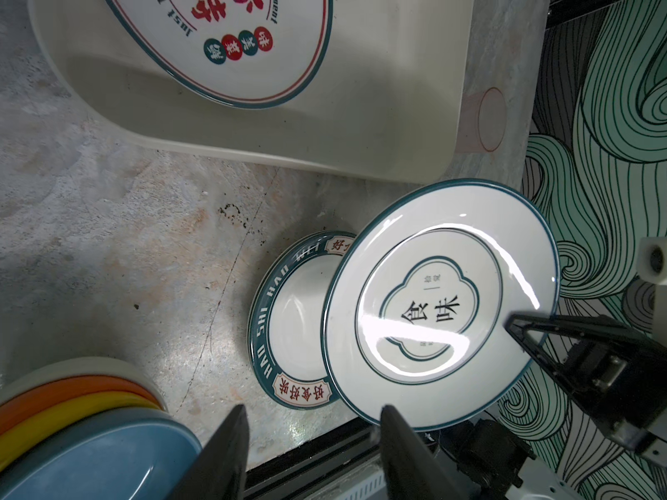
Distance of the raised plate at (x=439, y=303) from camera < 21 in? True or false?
true
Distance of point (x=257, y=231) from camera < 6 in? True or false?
false
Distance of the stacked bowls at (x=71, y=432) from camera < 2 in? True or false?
false
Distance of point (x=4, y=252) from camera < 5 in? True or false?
false
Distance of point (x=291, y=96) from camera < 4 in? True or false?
false
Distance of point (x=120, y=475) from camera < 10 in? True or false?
true
